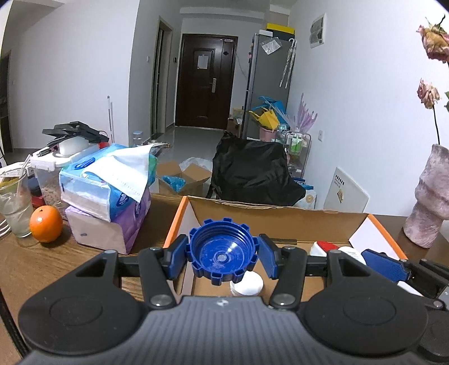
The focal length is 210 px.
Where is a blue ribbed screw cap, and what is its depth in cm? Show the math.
Position in the image: (222, 255)
Opposite edges: (187, 251), (257, 251)
Size in the image = 257 - 187 = 70 px
True size ~ 4.5 cm
Depth = focal length * true size / size in the image = 210 * 4.5 / 70 = 13.5 cm
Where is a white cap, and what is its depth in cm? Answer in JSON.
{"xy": [247, 283], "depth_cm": 23.4}
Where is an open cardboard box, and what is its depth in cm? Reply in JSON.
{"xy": [280, 221], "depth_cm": 31.9}
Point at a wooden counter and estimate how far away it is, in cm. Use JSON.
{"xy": [56, 261], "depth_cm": 22.3}
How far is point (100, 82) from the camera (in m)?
1.985
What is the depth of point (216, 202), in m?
0.306
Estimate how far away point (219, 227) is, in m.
0.150
